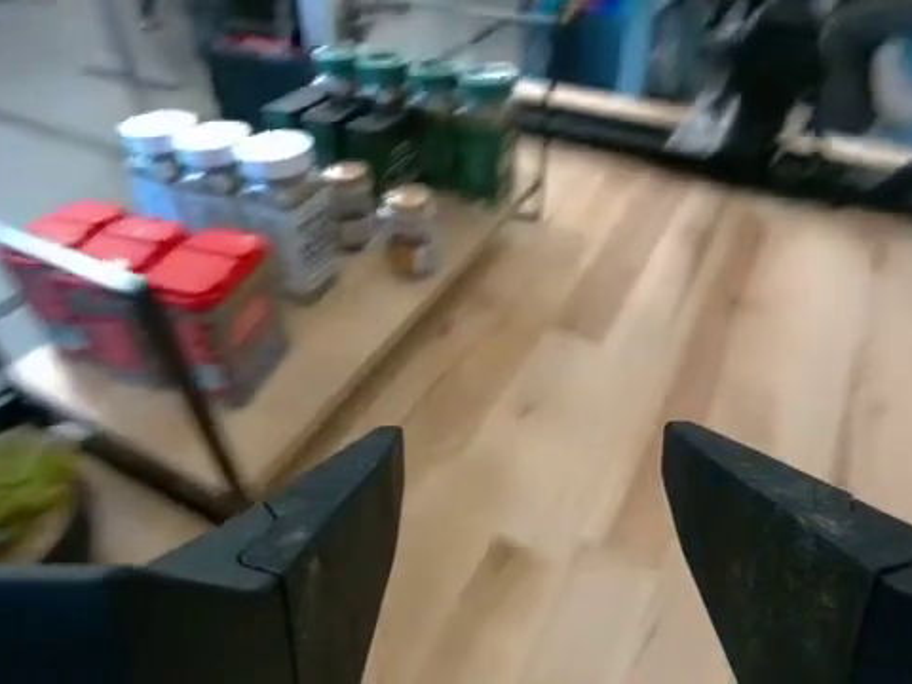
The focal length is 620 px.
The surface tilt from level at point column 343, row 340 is 0°.
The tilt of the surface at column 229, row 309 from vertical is 1°.
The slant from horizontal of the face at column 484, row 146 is 89°.
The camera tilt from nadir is 48°.
